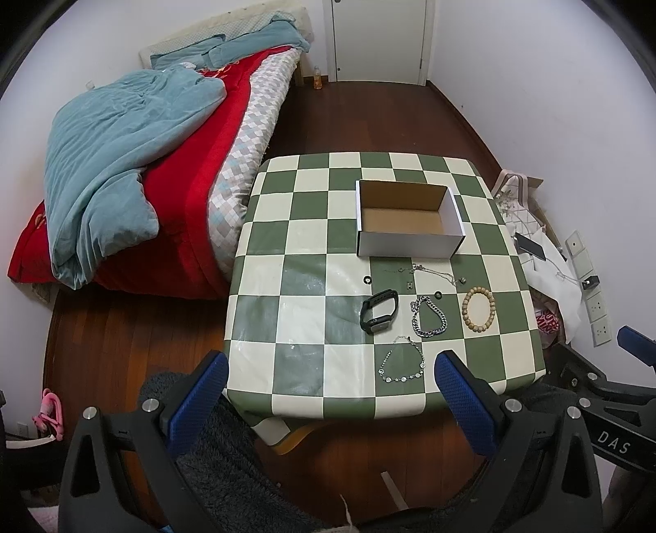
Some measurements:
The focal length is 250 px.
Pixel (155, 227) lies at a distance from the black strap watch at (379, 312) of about forty-nine centimetres.
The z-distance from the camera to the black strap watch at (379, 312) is thirty-eight centimetres.
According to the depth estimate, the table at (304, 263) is forty-three centimetres from the camera.
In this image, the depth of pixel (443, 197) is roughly forty-three centimetres.
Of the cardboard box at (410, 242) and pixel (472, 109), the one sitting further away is pixel (472, 109).
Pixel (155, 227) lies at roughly forty-four centimetres from the camera.
